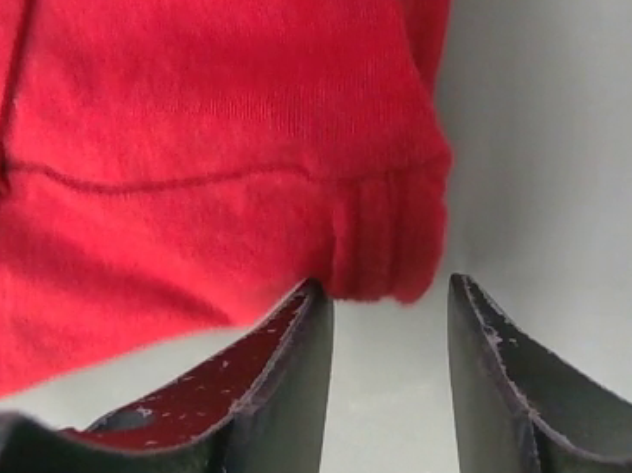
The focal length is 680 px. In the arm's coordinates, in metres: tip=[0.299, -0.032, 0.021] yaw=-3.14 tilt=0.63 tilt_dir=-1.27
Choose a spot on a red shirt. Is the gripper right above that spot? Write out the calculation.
Red shirt: at (151, 6)
Where the gripper would land: (388, 292)
Gap right in the picture ≈ -0.047 m
Gap up in the picture ≈ 0.060 m
Picture right, in the arm's axes = (cos(yaw), sin(yaw)) = (cos(-3.14), sin(-3.14)) = (-1.000, -0.002)
Picture up, in the arm's axes = (-sin(yaw), cos(yaw)) = (0.002, -1.000)
Move = gap right × picture right + gap up × picture up = -0.047 × (-1.000, -0.002) + 0.060 × (0.002, -1.000) = (0.047, -0.060) m
Target = tip + move = (0.299, -0.032) + (0.047, -0.060) = (0.346, -0.092) m
Distance to move = √(0.047² + (-0.060)²) = 0.076 m
Lined up (within 0.02 m)? 0.076 ≥ 0.02, so no
